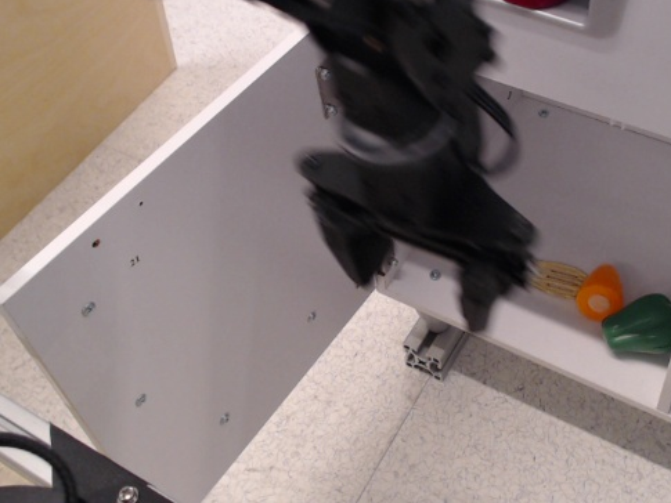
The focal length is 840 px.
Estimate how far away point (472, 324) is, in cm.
34.7
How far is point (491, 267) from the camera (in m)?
0.316
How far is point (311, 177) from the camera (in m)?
0.334
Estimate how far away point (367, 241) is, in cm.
35.9
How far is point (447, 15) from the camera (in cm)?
24.0
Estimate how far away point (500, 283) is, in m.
0.319
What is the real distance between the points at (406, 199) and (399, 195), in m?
0.003
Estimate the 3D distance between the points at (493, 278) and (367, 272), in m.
0.077
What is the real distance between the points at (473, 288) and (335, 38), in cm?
11.1
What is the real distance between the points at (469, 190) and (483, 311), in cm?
5.0
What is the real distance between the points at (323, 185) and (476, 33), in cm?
10.5
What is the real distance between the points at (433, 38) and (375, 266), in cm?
16.2
